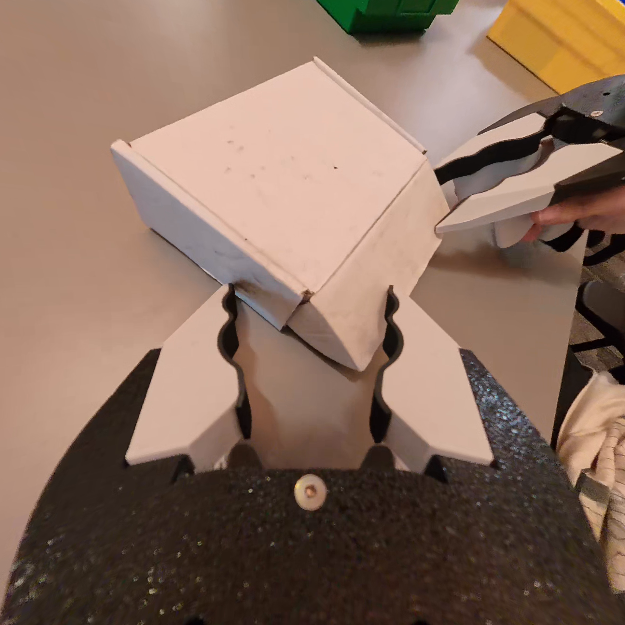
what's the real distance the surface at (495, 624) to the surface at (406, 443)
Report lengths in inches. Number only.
1.3
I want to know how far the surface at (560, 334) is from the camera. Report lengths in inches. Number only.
9.5
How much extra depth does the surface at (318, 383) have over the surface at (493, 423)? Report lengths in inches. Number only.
3.5
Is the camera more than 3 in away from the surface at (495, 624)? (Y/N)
N
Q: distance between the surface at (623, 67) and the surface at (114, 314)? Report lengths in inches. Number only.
32.6
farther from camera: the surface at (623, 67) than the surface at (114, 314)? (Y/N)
Y
